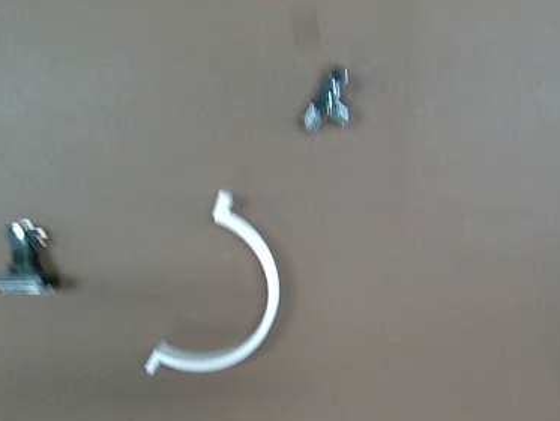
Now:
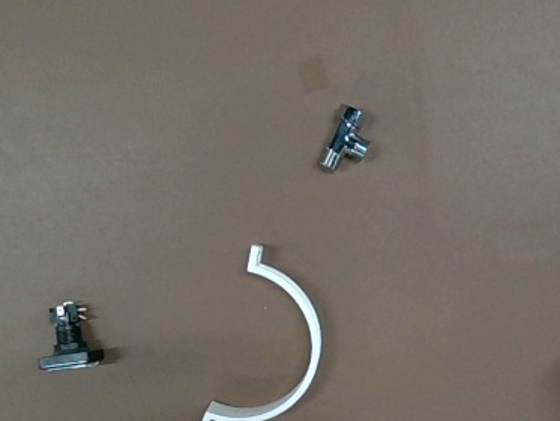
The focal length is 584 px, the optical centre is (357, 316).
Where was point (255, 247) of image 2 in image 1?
[224, 195]
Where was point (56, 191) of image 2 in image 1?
[27, 107]
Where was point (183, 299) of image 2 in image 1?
[146, 237]
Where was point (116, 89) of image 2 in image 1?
[101, 10]
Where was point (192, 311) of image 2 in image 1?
[153, 251]
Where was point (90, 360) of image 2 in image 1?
[44, 285]
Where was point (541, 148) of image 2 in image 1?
[522, 139]
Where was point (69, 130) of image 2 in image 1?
[48, 45]
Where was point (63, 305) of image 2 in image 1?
[20, 223]
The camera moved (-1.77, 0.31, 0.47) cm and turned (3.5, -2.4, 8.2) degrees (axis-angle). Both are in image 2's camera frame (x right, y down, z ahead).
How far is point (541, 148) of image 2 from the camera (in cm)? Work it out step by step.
In image 1: (522, 139)
Lens distortion: small
Corrected for the turn = (522, 139) rotated by (-3.5, 2.4, -8.2) degrees = (521, 152)
Shift in x = 521 − 541 = -20 px
Pixels from centre = 521 − 357 = 164 px
Depth = (focal length × move right − pixels from centre × move ahead) ÷ shift = (584 × (-1.77) − 164 × 0.47) ÷ (-20) = (-1033.68 − 77.08) ÷ (-20) = -1110.76 ÷ (-20) = 55.5 cm
